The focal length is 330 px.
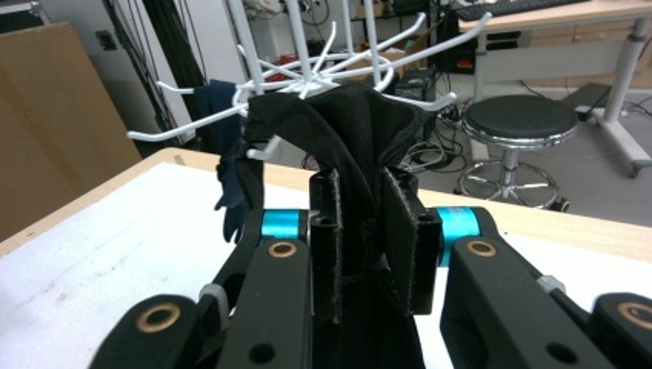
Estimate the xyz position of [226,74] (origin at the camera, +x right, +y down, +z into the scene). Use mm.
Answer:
(-701, -786, 2370)

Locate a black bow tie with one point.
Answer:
[346,145]

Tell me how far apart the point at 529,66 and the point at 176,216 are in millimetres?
1663

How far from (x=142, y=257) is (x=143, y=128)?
2131 mm

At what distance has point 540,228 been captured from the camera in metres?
0.364

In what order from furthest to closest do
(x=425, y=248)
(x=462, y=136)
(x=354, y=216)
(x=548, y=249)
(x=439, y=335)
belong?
1. (x=462, y=136)
2. (x=548, y=249)
3. (x=439, y=335)
4. (x=354, y=216)
5. (x=425, y=248)

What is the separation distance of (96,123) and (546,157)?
89.37 inches

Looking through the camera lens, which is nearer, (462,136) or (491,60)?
(491,60)

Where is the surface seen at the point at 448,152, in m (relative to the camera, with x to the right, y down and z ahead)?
(0.615, -0.160, 1.665)

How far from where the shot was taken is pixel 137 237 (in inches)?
17.62

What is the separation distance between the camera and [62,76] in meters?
1.608

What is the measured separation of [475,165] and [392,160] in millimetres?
1429

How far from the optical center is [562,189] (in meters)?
1.326

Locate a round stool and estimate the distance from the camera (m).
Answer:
(518, 122), 0.971 m

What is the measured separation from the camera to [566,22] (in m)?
1.045

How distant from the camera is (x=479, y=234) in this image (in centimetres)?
8.0

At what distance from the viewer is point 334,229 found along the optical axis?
0.077 meters

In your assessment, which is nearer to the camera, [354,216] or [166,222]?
[354,216]

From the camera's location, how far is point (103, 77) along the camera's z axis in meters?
2.122
